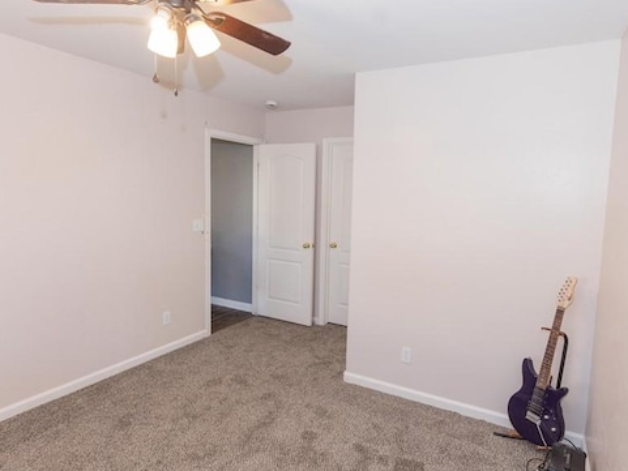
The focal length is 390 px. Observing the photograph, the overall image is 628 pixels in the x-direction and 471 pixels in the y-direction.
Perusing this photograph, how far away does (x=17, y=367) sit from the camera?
2.69 m

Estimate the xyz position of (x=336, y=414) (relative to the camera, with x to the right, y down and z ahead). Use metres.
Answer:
(0.16, 1.20, 2.62)

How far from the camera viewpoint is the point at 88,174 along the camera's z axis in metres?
2.92

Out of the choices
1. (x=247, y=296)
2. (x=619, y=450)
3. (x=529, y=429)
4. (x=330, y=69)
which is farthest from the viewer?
(x=247, y=296)

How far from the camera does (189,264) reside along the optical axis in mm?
3795

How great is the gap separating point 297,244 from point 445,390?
219 cm

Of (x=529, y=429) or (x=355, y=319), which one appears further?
(x=355, y=319)

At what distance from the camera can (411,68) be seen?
256cm

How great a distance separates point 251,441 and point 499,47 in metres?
2.75

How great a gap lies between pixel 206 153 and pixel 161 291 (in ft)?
4.42

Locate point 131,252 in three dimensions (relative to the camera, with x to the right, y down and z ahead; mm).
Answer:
(-1459, 133, 3266)

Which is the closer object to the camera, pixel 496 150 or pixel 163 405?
pixel 496 150

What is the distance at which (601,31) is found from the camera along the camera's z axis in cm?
188

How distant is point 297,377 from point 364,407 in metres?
0.66

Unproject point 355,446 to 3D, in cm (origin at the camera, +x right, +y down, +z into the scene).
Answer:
(25, 123, 228)

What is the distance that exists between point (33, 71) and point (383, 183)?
2372 mm

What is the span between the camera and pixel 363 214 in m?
2.87

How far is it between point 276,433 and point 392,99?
2312mm

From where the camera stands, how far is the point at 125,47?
2554 mm

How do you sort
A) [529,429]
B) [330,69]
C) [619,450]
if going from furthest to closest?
[330,69] > [529,429] > [619,450]

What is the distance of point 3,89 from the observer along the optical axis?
2460 millimetres

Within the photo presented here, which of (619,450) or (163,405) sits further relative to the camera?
(163,405)

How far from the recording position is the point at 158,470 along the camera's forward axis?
7.01 ft
